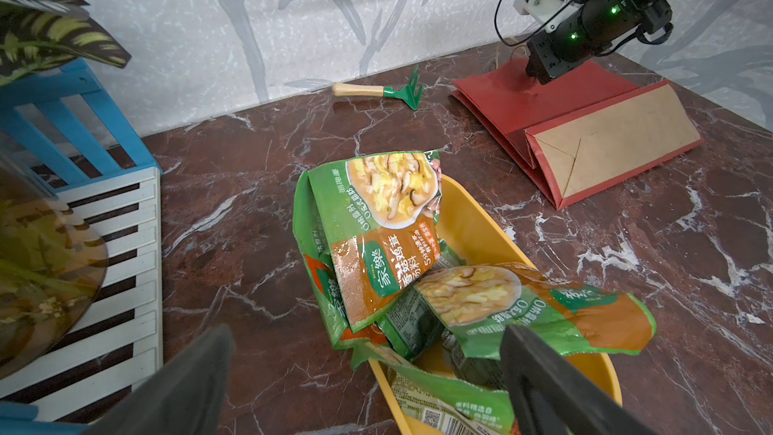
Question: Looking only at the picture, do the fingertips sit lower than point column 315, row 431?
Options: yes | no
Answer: no

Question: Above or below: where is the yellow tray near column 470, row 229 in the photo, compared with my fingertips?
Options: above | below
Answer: above

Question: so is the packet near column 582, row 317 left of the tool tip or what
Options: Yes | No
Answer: No

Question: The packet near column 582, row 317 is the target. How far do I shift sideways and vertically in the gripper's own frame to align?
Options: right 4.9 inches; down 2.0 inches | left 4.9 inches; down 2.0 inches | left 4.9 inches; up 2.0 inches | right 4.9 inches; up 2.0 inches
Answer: right 4.9 inches; down 2.0 inches

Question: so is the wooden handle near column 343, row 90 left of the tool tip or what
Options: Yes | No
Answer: Yes

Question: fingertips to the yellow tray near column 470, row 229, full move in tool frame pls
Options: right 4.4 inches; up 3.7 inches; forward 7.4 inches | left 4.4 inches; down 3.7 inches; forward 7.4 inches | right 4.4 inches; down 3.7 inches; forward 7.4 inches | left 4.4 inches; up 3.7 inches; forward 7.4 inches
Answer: right 4.4 inches; down 3.7 inches; forward 7.4 inches

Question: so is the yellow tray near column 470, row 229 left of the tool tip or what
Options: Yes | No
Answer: No

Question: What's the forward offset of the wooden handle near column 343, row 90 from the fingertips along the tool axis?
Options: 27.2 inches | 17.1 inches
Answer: 17.1 inches

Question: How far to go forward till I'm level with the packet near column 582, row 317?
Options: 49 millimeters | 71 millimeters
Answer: 49 millimeters

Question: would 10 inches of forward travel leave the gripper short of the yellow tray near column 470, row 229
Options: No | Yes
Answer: No

